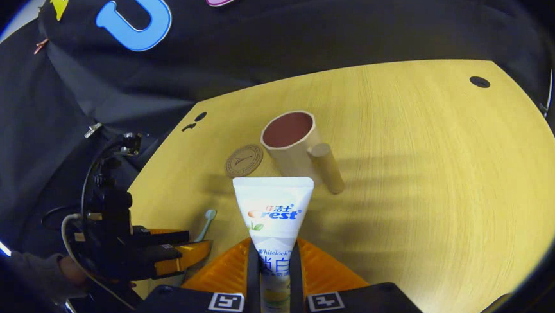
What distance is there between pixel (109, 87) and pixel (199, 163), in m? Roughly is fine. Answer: 0.74
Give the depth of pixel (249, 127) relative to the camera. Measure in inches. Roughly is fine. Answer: 20
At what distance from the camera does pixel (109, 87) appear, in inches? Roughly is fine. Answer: 27
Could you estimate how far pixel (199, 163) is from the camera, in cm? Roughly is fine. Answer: 49
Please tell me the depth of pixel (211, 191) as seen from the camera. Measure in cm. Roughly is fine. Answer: 39
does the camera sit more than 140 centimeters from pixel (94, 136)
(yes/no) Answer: no
